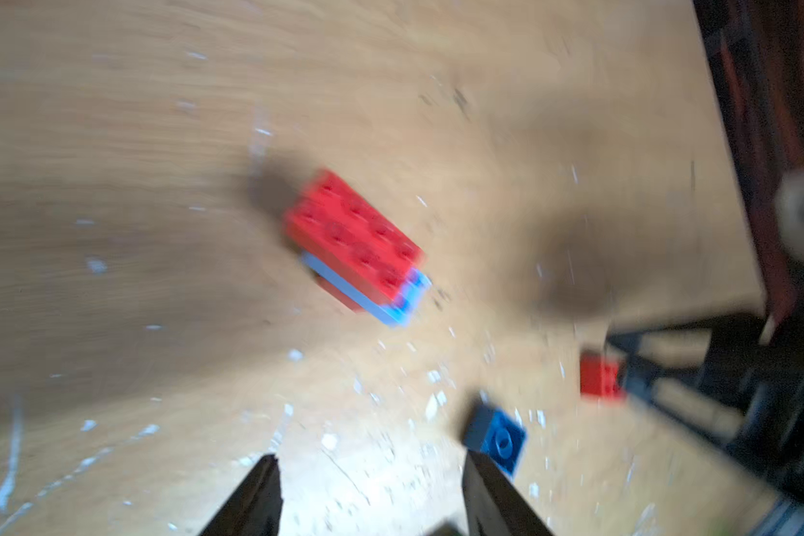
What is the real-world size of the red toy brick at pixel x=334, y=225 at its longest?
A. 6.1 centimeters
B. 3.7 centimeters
A. 6.1 centimeters
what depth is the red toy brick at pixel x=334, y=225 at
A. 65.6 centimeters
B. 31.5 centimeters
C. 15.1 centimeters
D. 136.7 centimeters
C. 15.1 centimeters
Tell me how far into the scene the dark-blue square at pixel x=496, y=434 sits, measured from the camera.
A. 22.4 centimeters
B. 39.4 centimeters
A. 22.4 centimeters
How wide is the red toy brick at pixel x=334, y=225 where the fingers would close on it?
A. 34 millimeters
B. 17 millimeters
A. 34 millimeters
